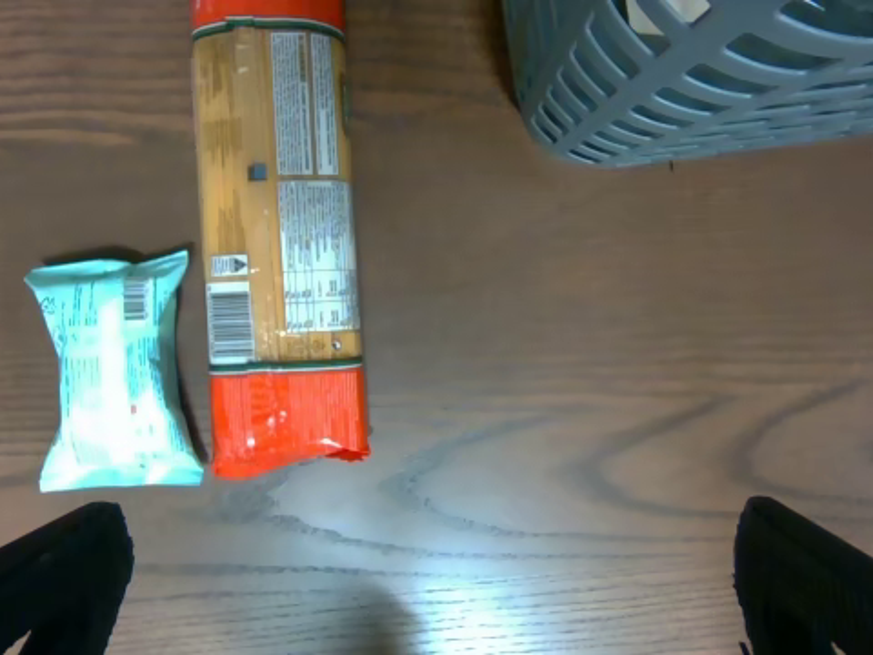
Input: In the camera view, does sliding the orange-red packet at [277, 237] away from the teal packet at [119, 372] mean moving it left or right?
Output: Right.
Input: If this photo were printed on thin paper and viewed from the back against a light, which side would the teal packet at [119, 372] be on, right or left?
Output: Right.
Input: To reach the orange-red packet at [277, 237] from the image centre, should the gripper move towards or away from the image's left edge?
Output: Towards.
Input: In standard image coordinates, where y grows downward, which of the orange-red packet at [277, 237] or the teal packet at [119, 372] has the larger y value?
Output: The teal packet.
